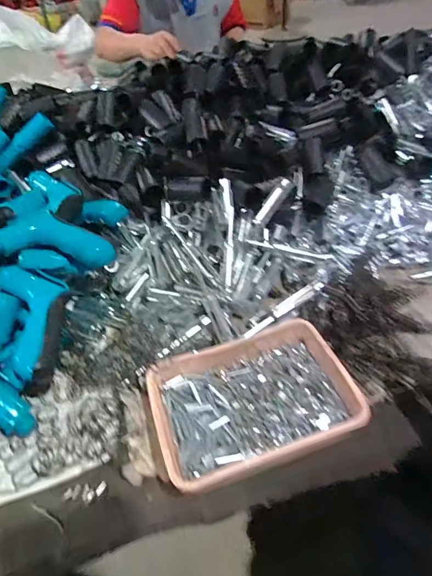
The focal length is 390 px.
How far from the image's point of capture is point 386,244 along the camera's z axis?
1.888 feet

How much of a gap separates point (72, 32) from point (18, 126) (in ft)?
3.830

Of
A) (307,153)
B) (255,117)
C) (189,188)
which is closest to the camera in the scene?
(189,188)

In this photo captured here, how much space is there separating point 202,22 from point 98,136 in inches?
42.96

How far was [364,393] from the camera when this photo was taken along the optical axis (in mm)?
434

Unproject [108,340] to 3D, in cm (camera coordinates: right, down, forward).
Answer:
(-14.1, 6.9, 51.2)

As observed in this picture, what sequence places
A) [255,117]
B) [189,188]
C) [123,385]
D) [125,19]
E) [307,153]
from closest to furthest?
[123,385] → [189,188] → [307,153] → [255,117] → [125,19]

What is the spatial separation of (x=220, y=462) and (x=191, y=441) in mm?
36

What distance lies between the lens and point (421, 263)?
0.563 m

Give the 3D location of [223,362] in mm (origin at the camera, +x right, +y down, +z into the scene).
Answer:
(9, 88, 461)

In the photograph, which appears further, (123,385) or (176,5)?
(176,5)

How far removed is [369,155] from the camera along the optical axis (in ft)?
2.090

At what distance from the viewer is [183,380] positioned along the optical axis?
439 millimetres

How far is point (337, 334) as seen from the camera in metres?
0.475

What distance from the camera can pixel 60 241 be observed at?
47.9 centimetres

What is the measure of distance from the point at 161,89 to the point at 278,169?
249mm

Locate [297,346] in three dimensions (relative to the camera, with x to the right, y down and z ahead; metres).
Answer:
(0.097, 0.071, 0.468)

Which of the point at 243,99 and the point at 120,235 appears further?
the point at 243,99

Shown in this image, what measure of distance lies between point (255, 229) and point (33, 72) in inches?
50.53

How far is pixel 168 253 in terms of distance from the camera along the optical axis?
554 mm

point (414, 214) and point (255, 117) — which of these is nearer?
point (414, 214)

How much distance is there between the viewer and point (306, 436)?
0.384m

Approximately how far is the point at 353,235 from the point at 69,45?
153.9cm
